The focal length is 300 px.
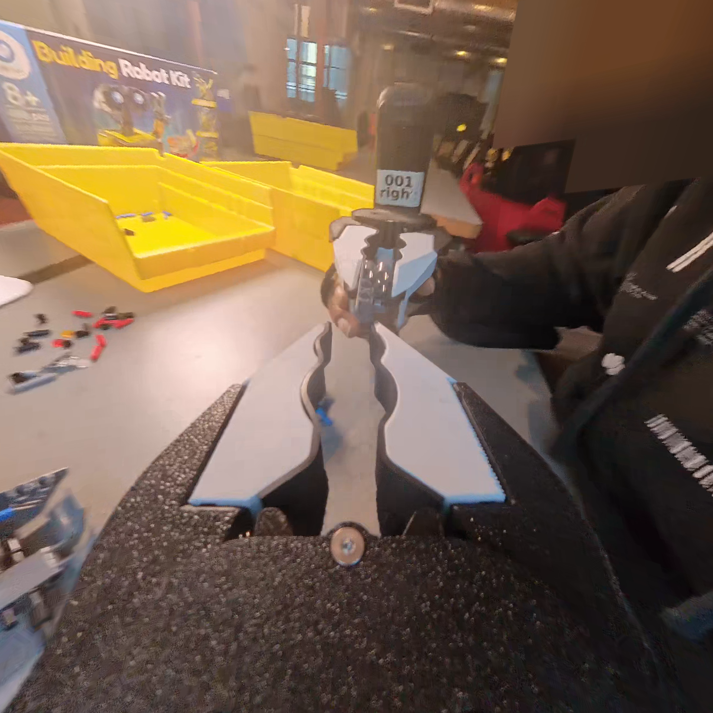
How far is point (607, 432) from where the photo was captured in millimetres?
208

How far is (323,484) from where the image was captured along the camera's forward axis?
0.652 feet

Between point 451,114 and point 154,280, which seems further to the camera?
point 451,114

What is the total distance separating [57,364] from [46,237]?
1.026 feet

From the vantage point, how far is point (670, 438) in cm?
16.8

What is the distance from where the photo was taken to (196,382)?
26.0 cm

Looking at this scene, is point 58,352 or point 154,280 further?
point 154,280

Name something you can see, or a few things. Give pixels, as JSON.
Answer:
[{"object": "small blue plastic pin", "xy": [322, 414]}]

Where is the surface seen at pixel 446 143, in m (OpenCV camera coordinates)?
(1.108, -2.620, 3.679)

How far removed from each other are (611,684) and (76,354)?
0.361 metres

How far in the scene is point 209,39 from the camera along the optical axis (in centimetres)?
53.9

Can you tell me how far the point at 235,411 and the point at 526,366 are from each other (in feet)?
1.192

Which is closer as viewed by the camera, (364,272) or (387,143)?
(364,272)

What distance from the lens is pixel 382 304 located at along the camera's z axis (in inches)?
5.98

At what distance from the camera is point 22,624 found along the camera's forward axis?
133 millimetres

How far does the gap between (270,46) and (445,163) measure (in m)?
2.067

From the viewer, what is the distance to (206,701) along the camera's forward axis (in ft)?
0.122

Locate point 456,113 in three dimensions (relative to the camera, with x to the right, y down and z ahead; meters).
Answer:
(1.250, -3.040, 3.736)
